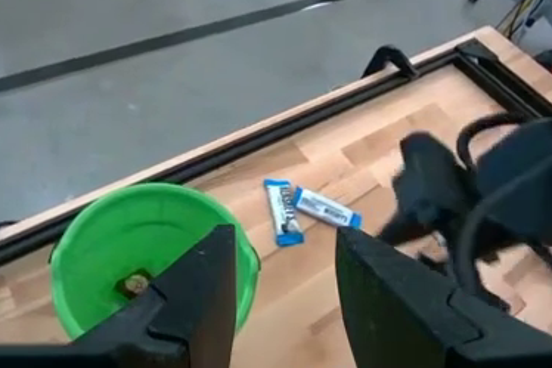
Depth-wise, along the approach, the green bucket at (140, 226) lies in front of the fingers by 32.4 cm.
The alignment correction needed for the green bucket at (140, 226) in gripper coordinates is 11.3 cm to the left and 16.4 cm down.
